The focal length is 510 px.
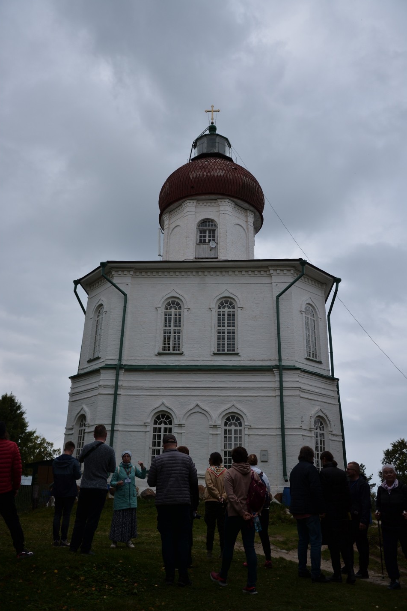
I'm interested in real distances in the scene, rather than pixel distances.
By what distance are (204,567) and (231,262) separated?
43.8ft

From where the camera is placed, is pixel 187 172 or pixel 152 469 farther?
pixel 187 172

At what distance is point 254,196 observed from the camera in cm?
2326

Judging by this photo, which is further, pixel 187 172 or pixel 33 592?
pixel 187 172

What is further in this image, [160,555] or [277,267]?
[277,267]

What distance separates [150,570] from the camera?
6948 millimetres

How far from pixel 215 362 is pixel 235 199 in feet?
26.8

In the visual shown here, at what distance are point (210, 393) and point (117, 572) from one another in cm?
1169

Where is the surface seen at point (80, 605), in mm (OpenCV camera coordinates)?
(-1353, 3286, 5592)

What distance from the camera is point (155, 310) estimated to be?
776 inches

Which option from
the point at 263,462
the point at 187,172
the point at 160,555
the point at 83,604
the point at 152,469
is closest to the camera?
the point at 83,604

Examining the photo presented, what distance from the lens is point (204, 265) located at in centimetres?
1993

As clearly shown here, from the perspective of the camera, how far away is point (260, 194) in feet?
77.5

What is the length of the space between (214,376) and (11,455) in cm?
1204

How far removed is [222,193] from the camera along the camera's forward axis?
2265 cm

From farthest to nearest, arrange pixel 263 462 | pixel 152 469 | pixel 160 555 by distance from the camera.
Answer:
pixel 263 462, pixel 160 555, pixel 152 469

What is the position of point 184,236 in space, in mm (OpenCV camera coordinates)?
(-834, -3068, 22520)

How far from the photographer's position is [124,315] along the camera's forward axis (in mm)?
19503

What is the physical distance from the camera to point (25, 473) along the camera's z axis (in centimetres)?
4247

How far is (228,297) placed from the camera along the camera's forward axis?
19686 mm

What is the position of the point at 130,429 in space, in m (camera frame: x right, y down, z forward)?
(-2.60, 4.39, 18.05)

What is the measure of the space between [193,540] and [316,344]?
11224 mm

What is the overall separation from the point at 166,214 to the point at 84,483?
714 inches
